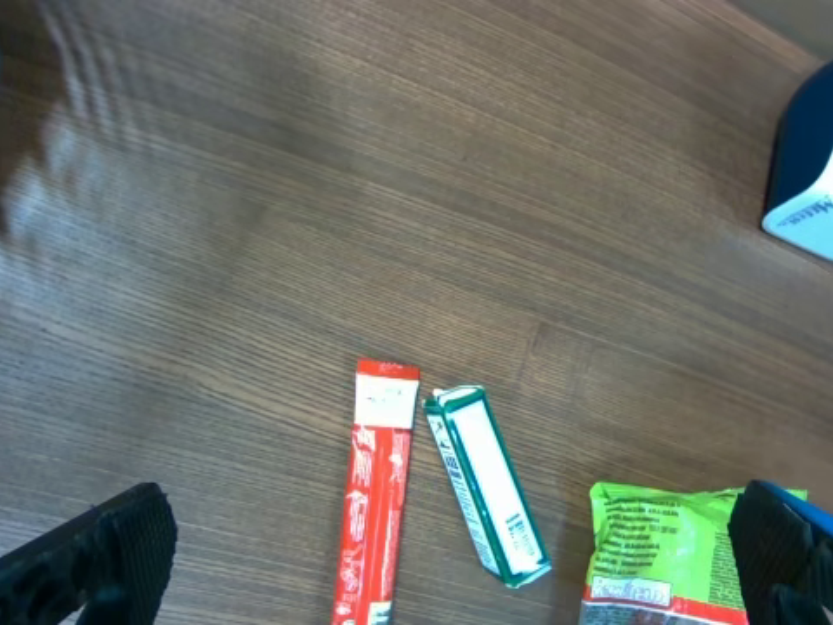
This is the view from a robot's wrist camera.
Tell me the sideways offset of the green snack bag near (660, 575) relative to the end effector. Tell me briefly.
Answer: Close to 112 millimeters right.
In the picture from the camera on the wrist, what's the up/down difference between the green snack bag near (660, 575) and the gripper's direction line? Answer in a sentence.
Answer: You need 190 millimeters down.
Along the approach axis only, how far from the fingertips to the green snack bag near (660, 575)? Tell me briefly.
Answer: Close to 141 millimeters.
